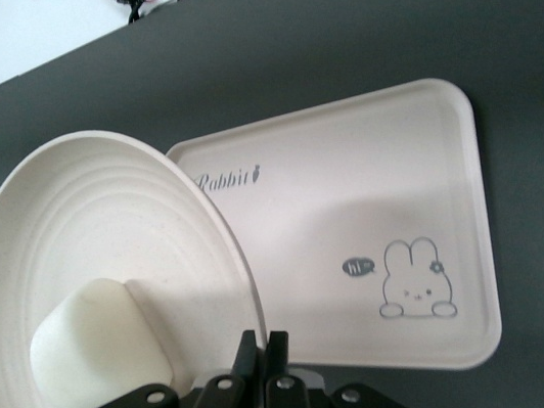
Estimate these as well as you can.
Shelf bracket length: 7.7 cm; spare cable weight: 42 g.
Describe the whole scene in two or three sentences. A round, pale plate and a rectangular, pale tray with a rabbit drawing lie on a dark grey surface. A smooth white rounded item rests on the round plate. Black gripper parts show at the bottom edge of the view.
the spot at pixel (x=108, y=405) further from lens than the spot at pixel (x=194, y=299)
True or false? False
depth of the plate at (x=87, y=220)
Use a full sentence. Measured from the camera, the plate at (x=87, y=220) is 8.0 in away.
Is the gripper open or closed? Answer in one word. Closed
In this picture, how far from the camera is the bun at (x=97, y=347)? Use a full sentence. Measured from the camera, the bun at (x=97, y=347) is 6.4 in away.
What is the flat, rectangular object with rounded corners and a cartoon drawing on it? It is a pale, off-white tray.
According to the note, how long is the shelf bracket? The shelf bracket is 7.7 cm long.
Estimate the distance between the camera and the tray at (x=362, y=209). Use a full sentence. The distance from the camera to the tray at (x=362, y=209) is 12.9 in.
